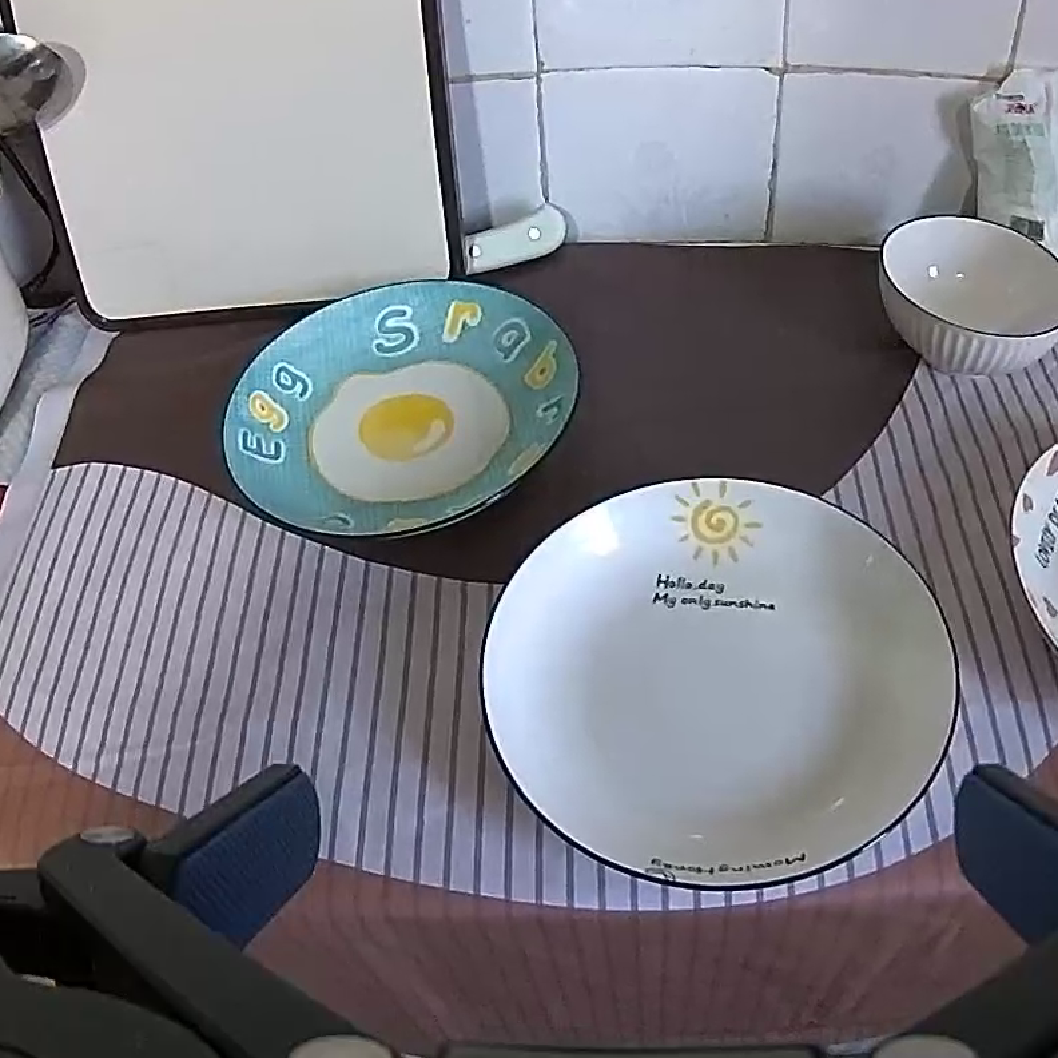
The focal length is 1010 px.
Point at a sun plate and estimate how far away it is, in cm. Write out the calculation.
Location: (720, 680)
Endpoints: (485, 715), (954, 652)
Span in pixels = sqrt((954 - 485)**2 + (715 - 652)**2) = 473 px
Real span ~ 19.6 cm
Distance = focal length * real span / span in pixels = 1010 * 19.6 / 473 = 41.9 cm
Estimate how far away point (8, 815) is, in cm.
36.5
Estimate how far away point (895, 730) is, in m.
0.40
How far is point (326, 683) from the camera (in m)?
0.42
